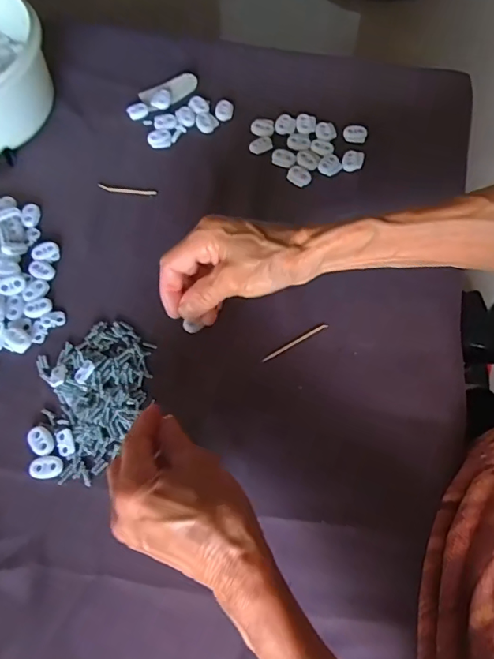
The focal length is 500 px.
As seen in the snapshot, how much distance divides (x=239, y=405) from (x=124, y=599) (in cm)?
14.9

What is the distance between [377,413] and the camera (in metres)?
0.38

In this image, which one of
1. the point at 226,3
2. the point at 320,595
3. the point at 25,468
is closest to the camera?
the point at 320,595

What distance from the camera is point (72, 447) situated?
1.205 feet

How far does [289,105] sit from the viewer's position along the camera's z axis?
494 millimetres

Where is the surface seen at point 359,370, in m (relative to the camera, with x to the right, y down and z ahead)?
(0.089, 0.032, 0.394)

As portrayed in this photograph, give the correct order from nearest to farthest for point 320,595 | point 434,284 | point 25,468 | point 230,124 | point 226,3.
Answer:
point 320,595 < point 25,468 < point 434,284 < point 230,124 < point 226,3

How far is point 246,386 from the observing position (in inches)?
15.16

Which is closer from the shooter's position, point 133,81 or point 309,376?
point 309,376

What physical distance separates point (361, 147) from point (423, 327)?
18.8 cm

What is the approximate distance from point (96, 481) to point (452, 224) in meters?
0.30

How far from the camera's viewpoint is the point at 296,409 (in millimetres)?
381

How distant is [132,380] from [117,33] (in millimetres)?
372

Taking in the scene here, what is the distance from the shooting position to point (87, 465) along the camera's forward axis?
1.191 feet

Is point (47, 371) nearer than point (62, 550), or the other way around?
point (62, 550)

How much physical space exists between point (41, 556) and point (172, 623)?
0.324 ft

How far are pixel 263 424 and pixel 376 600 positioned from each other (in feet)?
0.45

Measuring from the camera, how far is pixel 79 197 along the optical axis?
1.504 ft

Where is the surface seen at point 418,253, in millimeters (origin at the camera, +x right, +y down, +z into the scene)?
(121, -53, 352)

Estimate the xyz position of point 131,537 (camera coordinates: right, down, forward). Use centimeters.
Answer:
(-6.4, 11.6, 28.3)

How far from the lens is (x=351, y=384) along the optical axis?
0.39 metres

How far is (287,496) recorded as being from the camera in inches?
13.95

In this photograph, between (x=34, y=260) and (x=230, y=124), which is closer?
(x=34, y=260)
